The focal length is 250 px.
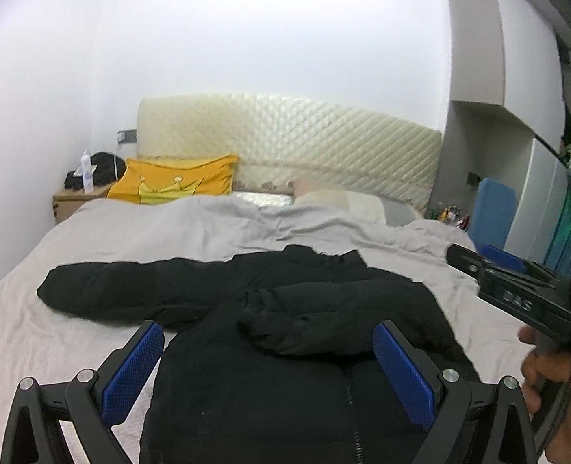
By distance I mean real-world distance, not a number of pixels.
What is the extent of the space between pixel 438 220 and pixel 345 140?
0.749 meters

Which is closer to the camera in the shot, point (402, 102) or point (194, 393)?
point (194, 393)

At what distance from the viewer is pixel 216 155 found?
4.079 ft

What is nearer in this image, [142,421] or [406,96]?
[142,421]

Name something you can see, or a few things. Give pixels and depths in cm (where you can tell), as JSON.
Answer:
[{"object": "grey bed cover", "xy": [9, 334]}, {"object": "yellow pillow", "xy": [176, 178], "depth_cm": 111.1}, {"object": "quilted cream headboard", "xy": [313, 138], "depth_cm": 124.0}, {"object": "large black padded jacket", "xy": [273, 382], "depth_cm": 31.7}, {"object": "bedside stand", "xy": [69, 200], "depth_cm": 97.3}]

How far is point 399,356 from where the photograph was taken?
0.084m

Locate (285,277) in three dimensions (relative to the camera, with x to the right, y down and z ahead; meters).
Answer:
(-0.001, 0.102, 0.560)

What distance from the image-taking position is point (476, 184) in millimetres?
1337

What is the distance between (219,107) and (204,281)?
1017 millimetres

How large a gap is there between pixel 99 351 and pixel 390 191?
1.448m

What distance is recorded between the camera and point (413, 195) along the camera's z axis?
4.419 ft

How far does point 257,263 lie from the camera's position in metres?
0.576

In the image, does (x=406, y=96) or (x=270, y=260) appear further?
(x=406, y=96)

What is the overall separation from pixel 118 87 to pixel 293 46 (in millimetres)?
1075

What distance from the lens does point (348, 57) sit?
3.665 ft

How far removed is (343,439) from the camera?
0.231 metres

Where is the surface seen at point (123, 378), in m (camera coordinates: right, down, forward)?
(-0.057, 0.051, 0.064)

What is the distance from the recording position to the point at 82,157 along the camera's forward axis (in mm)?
927
